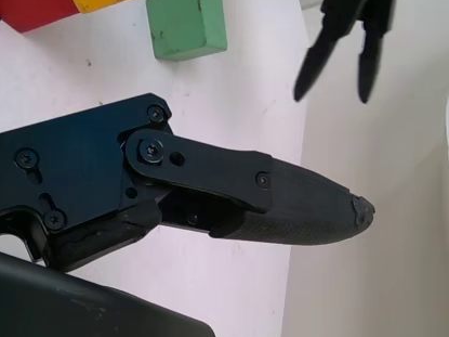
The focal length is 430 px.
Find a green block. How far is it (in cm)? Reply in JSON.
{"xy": [185, 14], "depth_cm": 33.3}
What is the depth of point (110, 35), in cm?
30.2
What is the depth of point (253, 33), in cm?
59.4
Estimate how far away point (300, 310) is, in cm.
90.2
